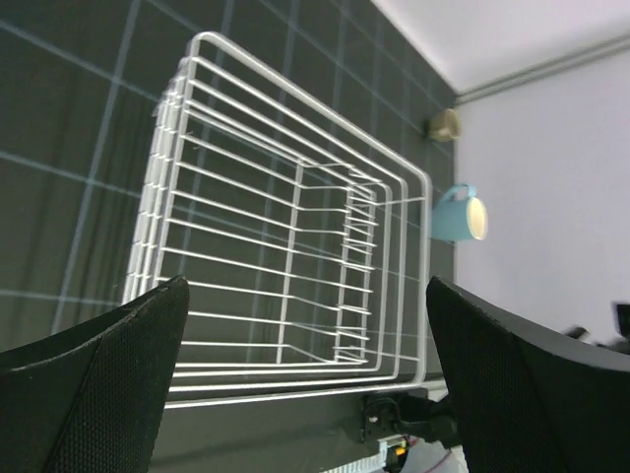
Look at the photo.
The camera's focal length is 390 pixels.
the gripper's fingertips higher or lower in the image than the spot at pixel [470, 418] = Higher
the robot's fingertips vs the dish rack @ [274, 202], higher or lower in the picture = Lower
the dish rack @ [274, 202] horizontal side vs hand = Left
